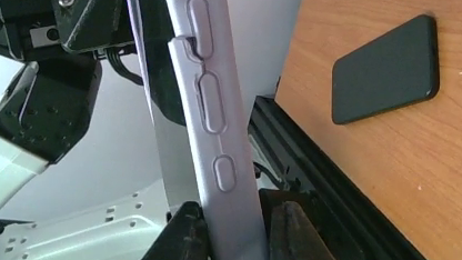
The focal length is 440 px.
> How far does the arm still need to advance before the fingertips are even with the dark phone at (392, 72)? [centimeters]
26.4 centimeters
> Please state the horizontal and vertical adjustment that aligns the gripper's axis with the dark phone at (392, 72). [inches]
right by 5.2 inches / down by 4.1 inches
